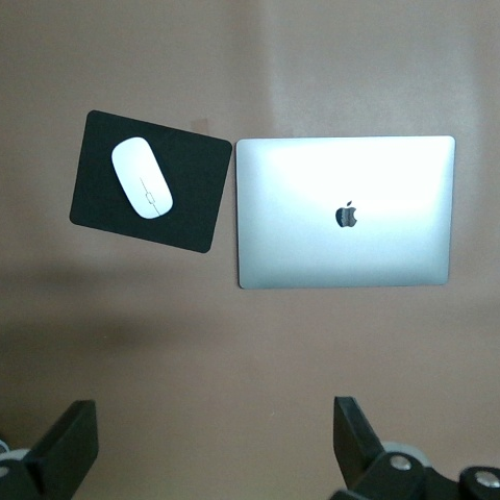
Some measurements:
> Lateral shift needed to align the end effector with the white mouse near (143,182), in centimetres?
Left by 12.7 centimetres
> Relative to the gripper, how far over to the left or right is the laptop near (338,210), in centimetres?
Right by 14.4 centimetres
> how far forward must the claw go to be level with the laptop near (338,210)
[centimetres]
Approx. 41.5 centimetres
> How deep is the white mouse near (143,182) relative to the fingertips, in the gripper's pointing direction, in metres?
Approx. 0.401 metres
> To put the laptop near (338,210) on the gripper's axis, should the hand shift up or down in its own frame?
Up
